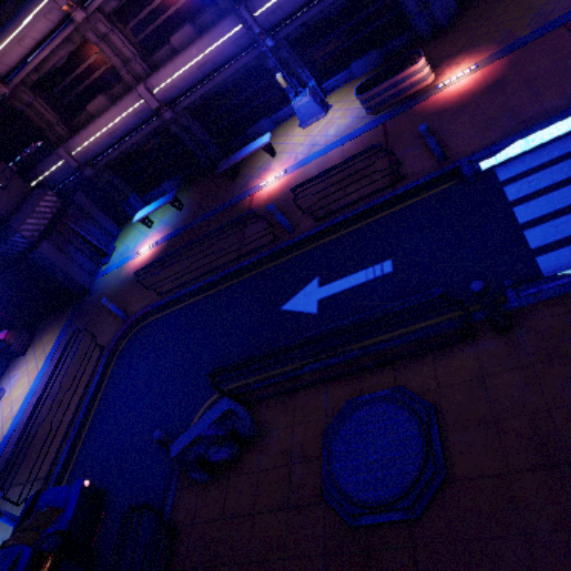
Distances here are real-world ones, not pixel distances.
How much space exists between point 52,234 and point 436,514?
702 inches

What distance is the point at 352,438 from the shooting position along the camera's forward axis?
28.1 ft

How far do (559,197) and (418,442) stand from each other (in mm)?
5231

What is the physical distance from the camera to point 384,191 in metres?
12.3

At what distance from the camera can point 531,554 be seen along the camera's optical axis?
21.0ft

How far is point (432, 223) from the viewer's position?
10.9 m

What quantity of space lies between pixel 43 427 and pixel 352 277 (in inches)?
420

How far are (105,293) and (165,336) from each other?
5753 mm

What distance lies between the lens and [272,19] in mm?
15435

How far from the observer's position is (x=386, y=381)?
8957 millimetres

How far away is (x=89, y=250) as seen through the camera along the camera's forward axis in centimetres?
2099

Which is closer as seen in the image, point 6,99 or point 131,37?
point 131,37

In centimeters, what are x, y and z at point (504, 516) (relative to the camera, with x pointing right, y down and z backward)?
(264, 274, -679)

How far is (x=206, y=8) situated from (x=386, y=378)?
567 inches

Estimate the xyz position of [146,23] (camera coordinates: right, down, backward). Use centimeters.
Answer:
(-523, -986, -1686)

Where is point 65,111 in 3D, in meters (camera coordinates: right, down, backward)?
(-9.62, -7.60, -19.81)

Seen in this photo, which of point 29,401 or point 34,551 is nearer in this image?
point 34,551

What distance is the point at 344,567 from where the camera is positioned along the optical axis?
756cm

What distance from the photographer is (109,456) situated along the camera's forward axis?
12.7 metres

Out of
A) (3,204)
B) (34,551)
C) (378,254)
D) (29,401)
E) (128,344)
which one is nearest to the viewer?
(34,551)

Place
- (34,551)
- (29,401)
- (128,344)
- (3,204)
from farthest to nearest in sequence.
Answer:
(3,204), (29,401), (128,344), (34,551)

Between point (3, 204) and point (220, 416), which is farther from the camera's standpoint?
point (3, 204)

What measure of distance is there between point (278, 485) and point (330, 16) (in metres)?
14.9
